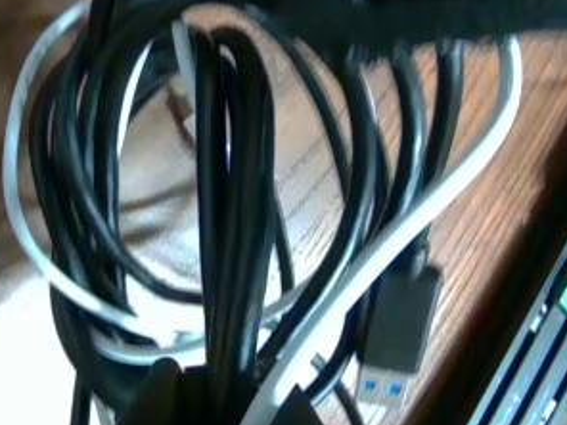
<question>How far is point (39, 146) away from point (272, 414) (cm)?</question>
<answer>8.8 centimetres</answer>
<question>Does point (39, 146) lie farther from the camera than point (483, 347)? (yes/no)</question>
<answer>no</answer>
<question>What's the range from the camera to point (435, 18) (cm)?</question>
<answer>9.2 centimetres</answer>
